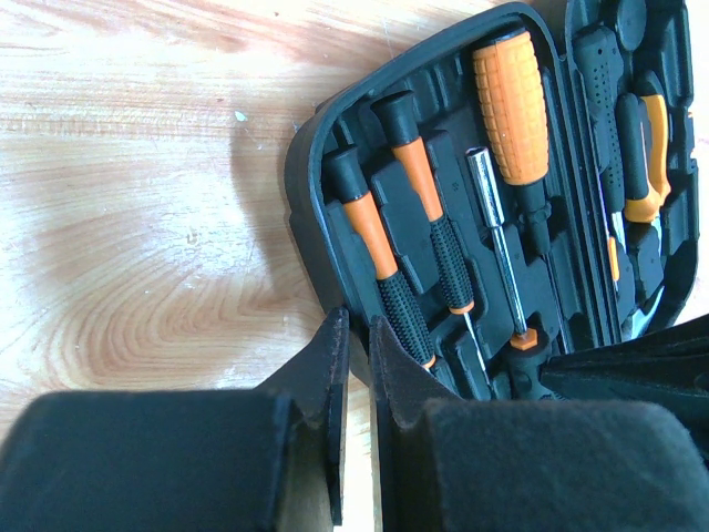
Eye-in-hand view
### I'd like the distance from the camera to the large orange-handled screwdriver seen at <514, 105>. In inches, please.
Looking through the camera, the large orange-handled screwdriver seen at <514, 105> is about 6.8 in away.

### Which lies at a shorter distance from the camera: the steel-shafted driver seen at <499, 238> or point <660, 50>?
Between the steel-shafted driver seen at <499, 238> and point <660, 50>, the one closer to the camera is the steel-shafted driver seen at <499, 238>.

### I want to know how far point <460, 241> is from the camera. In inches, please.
The camera is separated from point <460, 241> by 6.8 in.

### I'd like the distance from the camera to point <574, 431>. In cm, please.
The estimated depth of point <574, 431> from the camera is 3.2 cm.

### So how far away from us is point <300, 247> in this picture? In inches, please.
Looking through the camera, point <300, 247> is about 5.9 in away.

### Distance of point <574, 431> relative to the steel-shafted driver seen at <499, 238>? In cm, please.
Measured point to point, the steel-shafted driver seen at <499, 238> and point <574, 431> are 16.4 cm apart.

